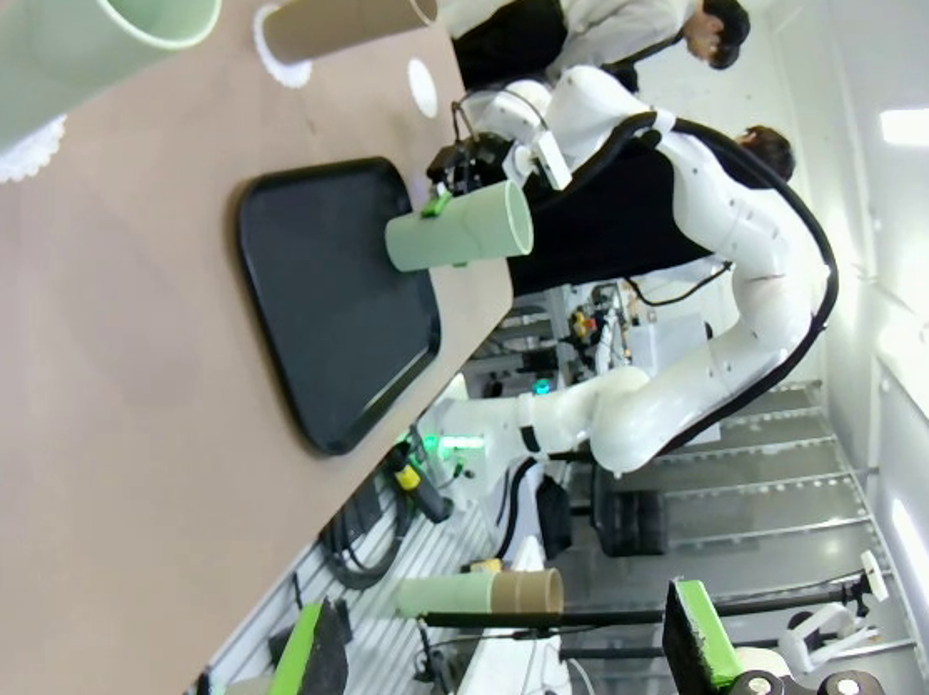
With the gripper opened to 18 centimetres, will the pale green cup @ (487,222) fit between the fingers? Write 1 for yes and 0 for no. 1
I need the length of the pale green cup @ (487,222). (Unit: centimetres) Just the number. 17.1
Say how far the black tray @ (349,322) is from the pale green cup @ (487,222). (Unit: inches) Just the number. 7.2
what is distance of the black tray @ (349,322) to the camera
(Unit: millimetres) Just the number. 613
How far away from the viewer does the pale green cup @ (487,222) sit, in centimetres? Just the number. 64.2
